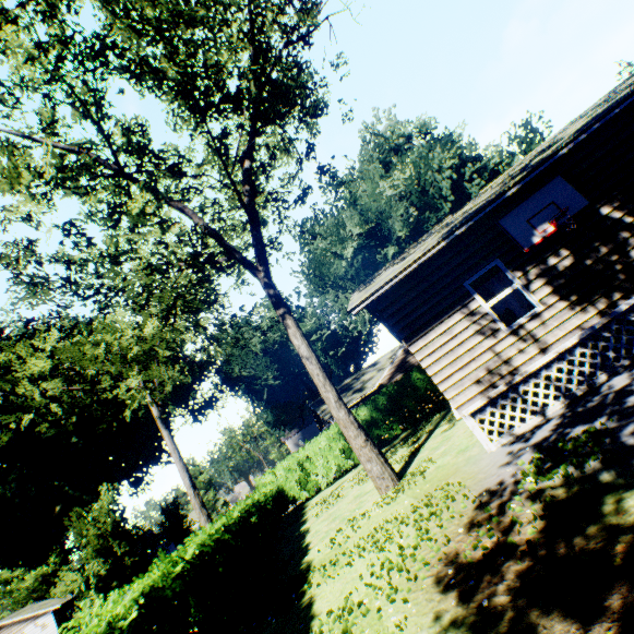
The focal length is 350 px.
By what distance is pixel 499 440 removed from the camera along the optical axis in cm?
819

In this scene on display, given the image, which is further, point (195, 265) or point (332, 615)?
point (195, 265)

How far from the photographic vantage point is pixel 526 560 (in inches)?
156

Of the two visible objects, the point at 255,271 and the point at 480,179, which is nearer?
the point at 255,271

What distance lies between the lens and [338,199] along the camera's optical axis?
130 feet

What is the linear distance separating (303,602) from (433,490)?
367 centimetres

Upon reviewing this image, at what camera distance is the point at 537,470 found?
18.2 feet

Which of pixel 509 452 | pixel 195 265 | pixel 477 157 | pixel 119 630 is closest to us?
pixel 119 630

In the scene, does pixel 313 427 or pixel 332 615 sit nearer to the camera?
pixel 332 615

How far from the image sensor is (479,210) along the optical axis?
7.63m

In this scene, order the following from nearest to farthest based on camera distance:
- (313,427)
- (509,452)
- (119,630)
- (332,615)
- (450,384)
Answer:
(119,630), (332,615), (509,452), (450,384), (313,427)

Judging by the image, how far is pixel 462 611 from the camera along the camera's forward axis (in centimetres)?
389

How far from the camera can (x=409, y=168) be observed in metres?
31.1

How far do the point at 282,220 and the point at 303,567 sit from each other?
47.4ft

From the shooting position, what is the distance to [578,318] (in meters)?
7.89

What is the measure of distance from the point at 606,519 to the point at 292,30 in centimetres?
1773

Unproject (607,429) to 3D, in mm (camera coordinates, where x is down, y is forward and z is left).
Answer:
(1793, 5475, -4648)

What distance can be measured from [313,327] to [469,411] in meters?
44.4

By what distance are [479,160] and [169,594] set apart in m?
33.1

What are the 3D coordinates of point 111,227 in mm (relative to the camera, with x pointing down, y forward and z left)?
(-3489, 13758, 7950)

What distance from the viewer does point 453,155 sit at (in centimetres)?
2856

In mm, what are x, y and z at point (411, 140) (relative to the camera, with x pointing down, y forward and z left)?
(-20333, 39630, -10939)

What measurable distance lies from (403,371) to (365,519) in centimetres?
1910
